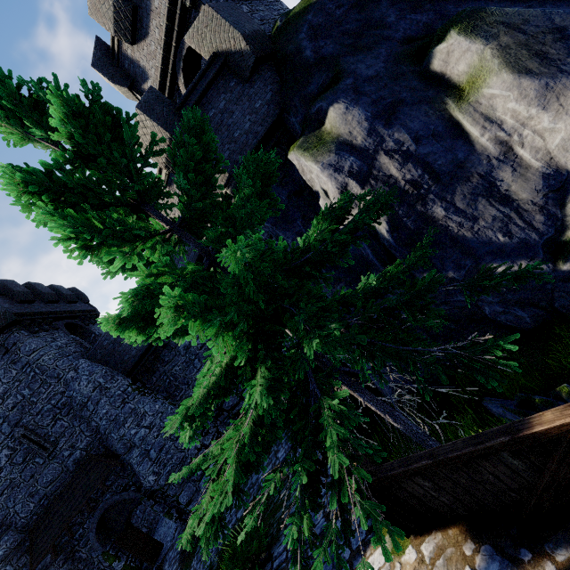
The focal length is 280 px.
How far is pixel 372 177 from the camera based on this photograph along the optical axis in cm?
687

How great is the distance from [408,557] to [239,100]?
11047 mm

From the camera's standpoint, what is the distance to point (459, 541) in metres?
3.60

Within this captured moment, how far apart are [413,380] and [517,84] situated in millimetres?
7203

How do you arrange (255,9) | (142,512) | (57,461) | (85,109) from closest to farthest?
(85,109), (255,9), (57,461), (142,512)

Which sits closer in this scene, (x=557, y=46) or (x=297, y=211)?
(x=557, y=46)

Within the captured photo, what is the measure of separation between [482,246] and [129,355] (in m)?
18.5

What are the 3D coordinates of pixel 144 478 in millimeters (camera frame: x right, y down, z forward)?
(-7383, 10195, 15000)

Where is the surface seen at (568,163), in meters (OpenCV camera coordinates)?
(5.35, -2.29, 5.38)

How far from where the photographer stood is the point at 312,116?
800 centimetres

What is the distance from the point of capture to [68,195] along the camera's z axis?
4.09m

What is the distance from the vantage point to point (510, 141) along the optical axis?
577 cm

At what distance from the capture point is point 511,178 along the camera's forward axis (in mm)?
5785

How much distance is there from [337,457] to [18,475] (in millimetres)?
19697

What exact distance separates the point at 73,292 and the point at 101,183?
25087mm

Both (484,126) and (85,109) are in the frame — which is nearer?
(85,109)

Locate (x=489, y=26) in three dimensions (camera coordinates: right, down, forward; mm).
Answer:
(4090, -5177, 5703)

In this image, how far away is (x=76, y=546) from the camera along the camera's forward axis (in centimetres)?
1480

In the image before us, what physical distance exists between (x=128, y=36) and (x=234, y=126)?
728 centimetres

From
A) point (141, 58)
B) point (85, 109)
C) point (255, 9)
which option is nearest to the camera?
point (85, 109)

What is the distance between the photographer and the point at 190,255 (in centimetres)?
1277

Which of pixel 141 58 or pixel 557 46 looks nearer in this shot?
pixel 557 46

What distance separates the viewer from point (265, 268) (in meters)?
3.28
